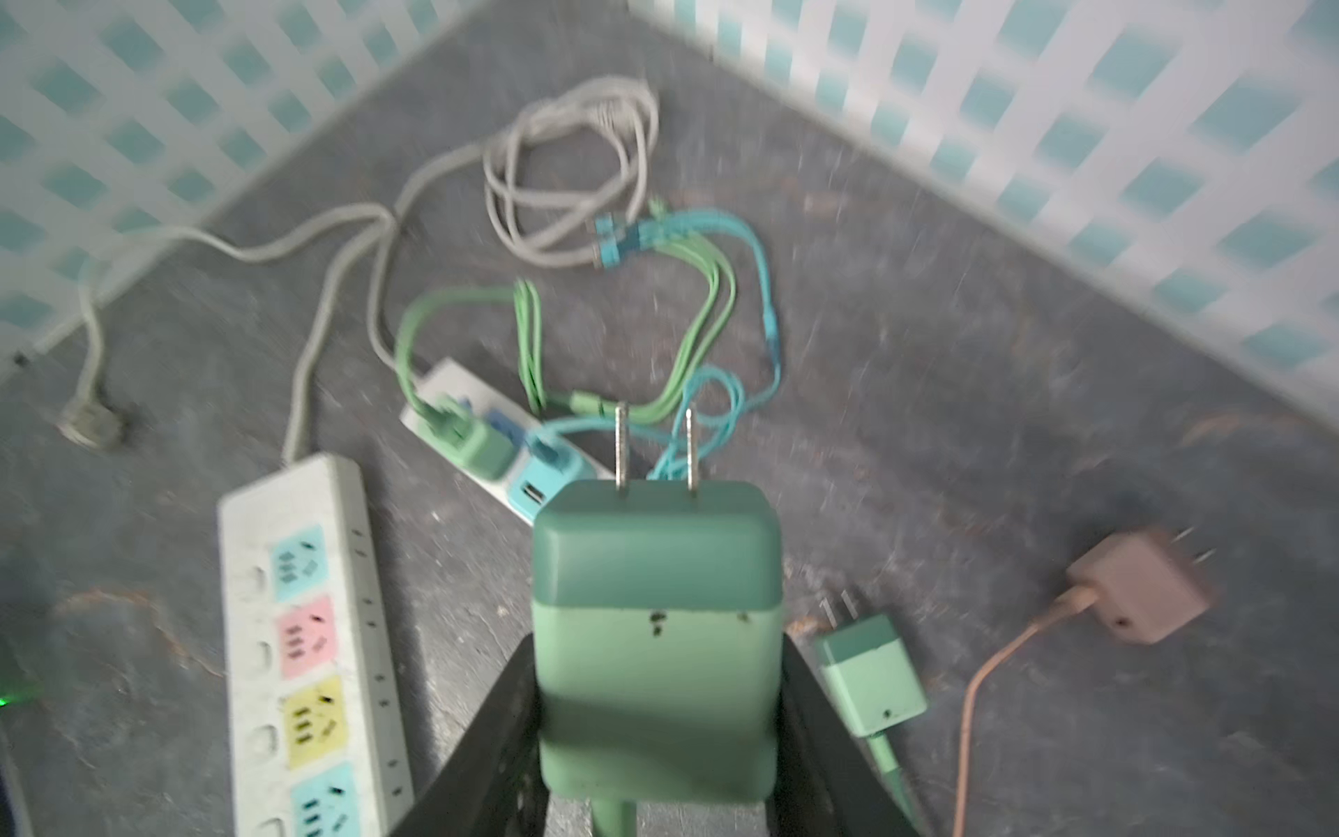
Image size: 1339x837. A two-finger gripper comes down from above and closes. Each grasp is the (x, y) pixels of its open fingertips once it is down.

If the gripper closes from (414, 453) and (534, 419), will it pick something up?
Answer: Yes

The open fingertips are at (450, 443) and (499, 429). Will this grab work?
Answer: No

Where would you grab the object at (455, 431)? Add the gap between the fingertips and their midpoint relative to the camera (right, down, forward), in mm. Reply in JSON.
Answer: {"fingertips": [[444, 476], [493, 406]], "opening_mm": 47, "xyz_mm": [-113, 22, 281]}

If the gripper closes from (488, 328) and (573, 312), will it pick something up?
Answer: Yes

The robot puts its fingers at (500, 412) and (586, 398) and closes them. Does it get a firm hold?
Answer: No

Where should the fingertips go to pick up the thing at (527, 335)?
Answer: [[500, 324], [562, 317]]

